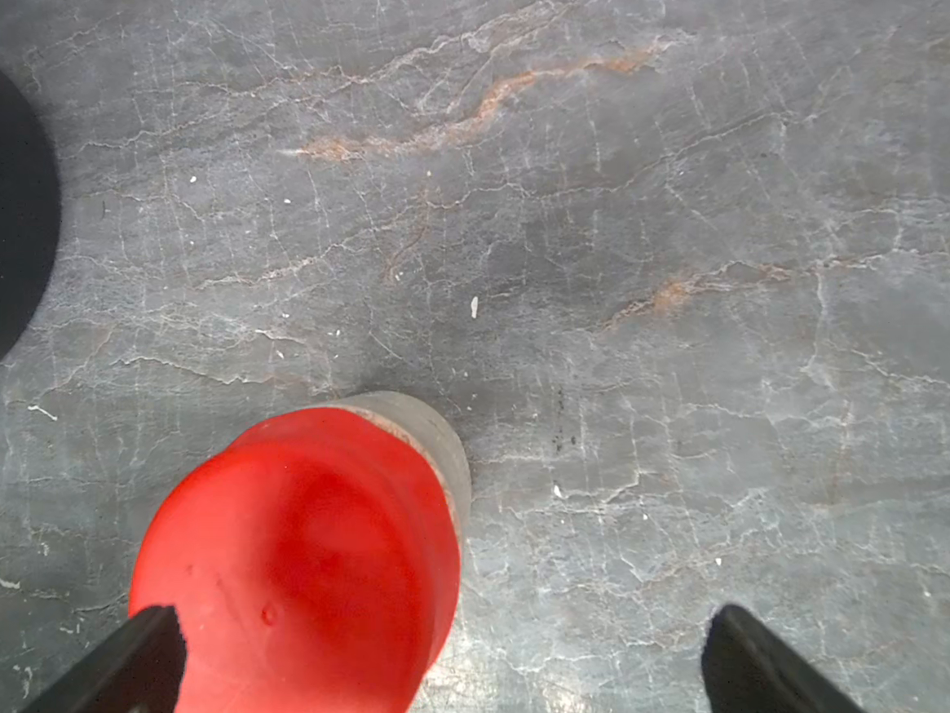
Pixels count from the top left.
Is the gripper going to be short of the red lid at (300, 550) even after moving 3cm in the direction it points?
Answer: no
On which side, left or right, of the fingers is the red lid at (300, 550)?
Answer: Left for the red lid at (300, 550).
